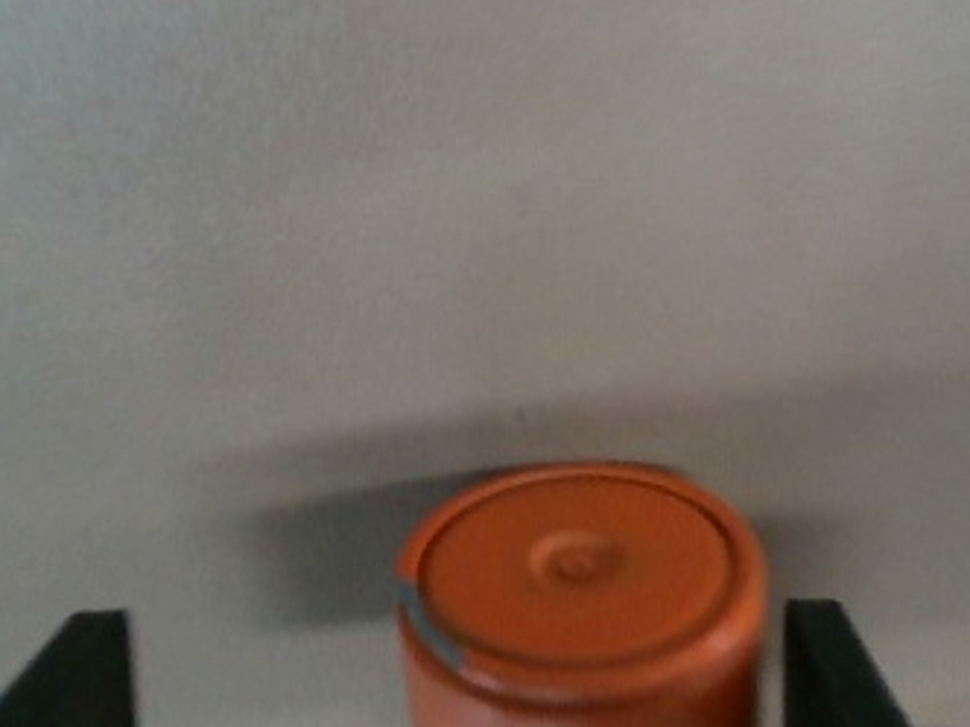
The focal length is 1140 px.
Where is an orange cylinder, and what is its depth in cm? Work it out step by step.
Pixel: (579, 617)
Endpoints: (407, 678), (755, 678)
Size in the image = 755 − 407 = 348 px
True size ≈ 4.0 cm
Distance from the camera = focal length × true size ÷ size in the image = 1140 × 4.0 ÷ 348 = 13.1 cm
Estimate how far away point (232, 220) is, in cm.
14.7
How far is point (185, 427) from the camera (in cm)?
15.7
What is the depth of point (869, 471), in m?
0.156
